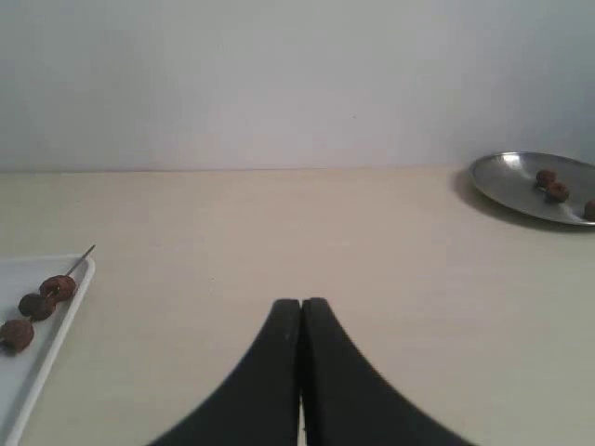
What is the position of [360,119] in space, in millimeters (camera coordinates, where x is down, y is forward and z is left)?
(-125, 668, -93)

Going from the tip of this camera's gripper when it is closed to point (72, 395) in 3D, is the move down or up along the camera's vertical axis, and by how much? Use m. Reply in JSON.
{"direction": "down", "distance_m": 0.107}

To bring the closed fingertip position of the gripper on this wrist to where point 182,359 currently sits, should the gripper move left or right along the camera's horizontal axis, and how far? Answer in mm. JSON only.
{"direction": "left", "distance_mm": 94}

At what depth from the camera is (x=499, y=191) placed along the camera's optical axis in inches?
25.09

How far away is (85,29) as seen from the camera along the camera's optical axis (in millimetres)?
601

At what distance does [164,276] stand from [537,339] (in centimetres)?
35.1

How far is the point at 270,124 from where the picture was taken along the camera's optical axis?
665 mm

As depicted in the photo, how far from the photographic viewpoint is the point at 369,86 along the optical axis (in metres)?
0.643

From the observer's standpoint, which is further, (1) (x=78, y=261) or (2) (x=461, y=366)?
(1) (x=78, y=261)

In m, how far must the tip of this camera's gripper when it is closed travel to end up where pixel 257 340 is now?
0.029

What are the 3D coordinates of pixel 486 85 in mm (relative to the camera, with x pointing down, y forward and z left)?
(-171, 655, -270)

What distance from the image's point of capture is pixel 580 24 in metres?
0.618

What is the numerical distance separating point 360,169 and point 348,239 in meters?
0.200

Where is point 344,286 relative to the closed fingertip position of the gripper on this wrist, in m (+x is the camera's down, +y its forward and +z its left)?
(0.047, 0.335, -0.046)

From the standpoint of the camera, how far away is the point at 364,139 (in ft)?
2.247

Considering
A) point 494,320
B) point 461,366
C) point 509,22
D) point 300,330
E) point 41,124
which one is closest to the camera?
point 300,330

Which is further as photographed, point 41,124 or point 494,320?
point 41,124

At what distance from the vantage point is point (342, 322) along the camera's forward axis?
41.1cm

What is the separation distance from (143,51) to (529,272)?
0.541 m

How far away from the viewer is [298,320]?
4.02 inches

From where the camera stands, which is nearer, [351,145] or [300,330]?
[300,330]

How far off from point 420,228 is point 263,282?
8.38 inches

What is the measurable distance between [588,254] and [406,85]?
31.0 centimetres

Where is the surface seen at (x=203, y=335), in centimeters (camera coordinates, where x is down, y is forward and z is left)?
(11.3, 39.6, 8.0)

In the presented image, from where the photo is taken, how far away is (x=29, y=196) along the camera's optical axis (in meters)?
0.614

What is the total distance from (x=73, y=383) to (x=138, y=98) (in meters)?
0.412

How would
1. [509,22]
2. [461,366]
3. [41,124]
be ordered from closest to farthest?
[461,366] < [509,22] < [41,124]
